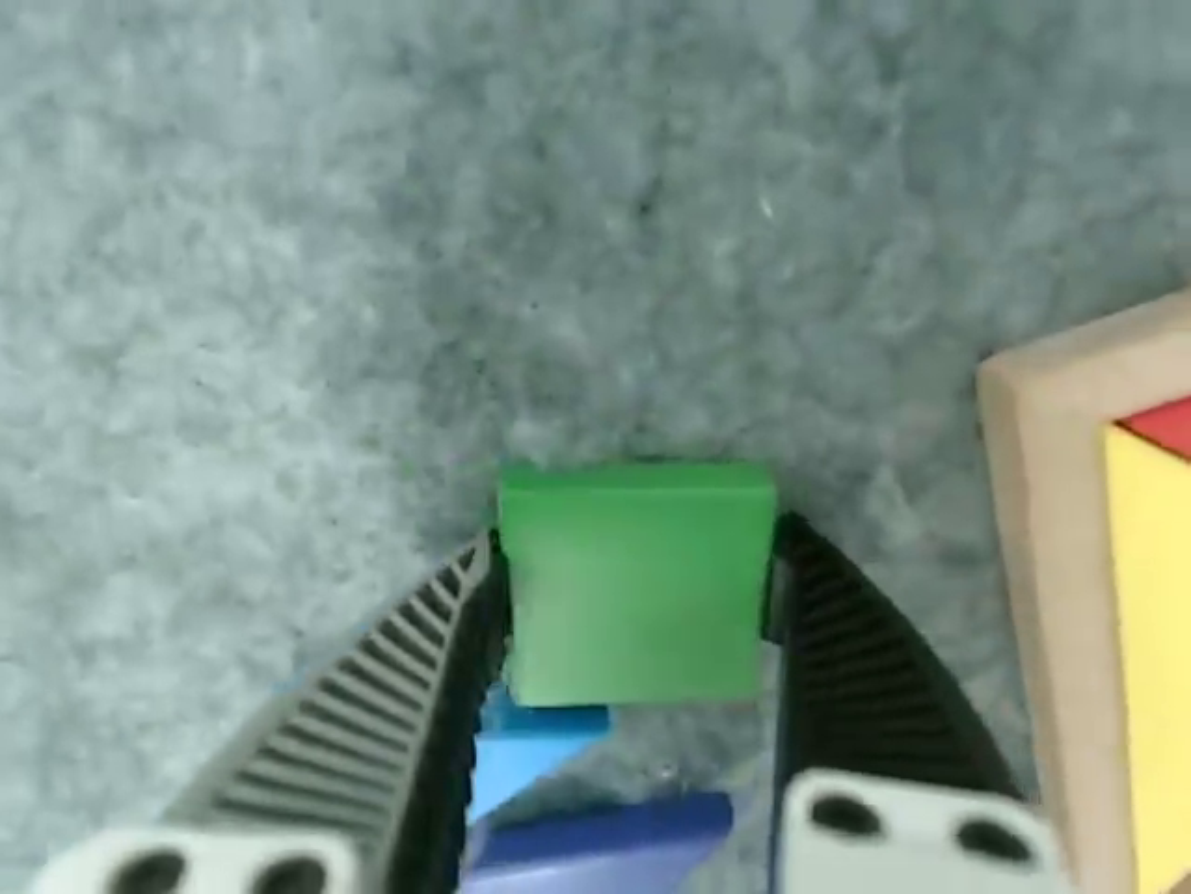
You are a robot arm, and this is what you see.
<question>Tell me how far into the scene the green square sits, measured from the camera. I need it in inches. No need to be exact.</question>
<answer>5</answer>
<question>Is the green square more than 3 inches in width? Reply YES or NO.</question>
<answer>NO</answer>
